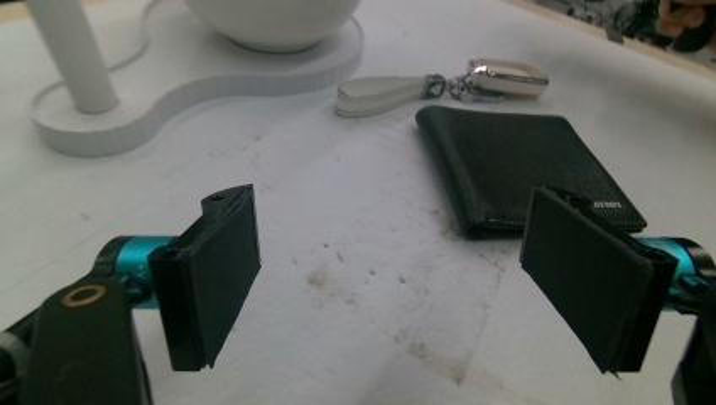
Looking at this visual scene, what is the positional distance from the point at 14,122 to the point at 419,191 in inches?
8.86

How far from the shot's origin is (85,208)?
0.168 meters

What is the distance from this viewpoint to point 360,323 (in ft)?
0.504

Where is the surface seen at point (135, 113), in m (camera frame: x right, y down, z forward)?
(-0.121, -0.048, 0.197)

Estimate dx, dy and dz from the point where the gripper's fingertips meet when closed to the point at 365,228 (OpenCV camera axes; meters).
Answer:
(-0.006, 0.006, 0.074)

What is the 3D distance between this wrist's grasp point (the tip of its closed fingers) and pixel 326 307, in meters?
0.060

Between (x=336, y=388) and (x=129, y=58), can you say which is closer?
(x=336, y=388)

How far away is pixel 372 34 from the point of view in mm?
344

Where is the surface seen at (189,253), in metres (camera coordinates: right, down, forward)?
(-0.030, 0.009, 0.065)

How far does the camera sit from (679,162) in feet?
0.924

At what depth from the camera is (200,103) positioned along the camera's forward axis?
0.762ft

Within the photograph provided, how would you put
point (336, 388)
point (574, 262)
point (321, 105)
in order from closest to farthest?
point (574, 262) < point (336, 388) < point (321, 105)

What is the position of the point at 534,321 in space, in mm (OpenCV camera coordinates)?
(81, 55, 167)

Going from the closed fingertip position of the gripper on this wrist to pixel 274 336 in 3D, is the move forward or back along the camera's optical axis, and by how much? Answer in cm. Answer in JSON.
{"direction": "forward", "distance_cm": 3.0}

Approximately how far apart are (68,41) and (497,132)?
235 mm

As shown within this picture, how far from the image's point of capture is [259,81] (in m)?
0.243

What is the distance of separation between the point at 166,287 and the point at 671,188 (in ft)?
1.051

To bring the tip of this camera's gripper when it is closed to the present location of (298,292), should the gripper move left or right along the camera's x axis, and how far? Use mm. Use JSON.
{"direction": "left", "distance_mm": 36}

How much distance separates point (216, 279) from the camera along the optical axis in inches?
2.93

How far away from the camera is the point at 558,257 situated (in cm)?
8.8

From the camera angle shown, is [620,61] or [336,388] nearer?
[336,388]

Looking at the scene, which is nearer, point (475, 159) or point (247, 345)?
point (247, 345)

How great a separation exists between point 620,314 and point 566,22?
0.523 metres

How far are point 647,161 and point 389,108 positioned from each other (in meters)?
0.201

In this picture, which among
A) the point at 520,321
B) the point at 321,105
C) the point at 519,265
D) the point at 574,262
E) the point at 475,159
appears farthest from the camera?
the point at 321,105

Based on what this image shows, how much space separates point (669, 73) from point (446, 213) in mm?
385

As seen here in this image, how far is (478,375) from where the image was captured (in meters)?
0.147
